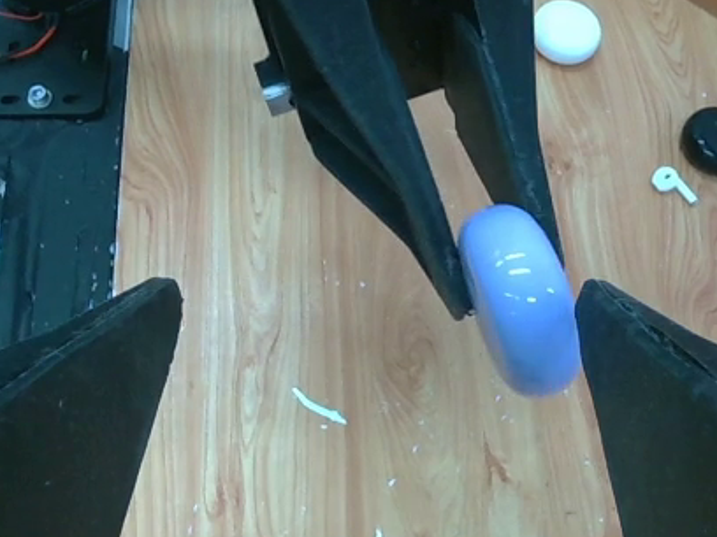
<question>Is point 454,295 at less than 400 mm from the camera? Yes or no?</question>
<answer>Yes</answer>
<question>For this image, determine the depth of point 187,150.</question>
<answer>~421 mm</answer>
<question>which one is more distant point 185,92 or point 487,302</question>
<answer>Point 185,92</answer>
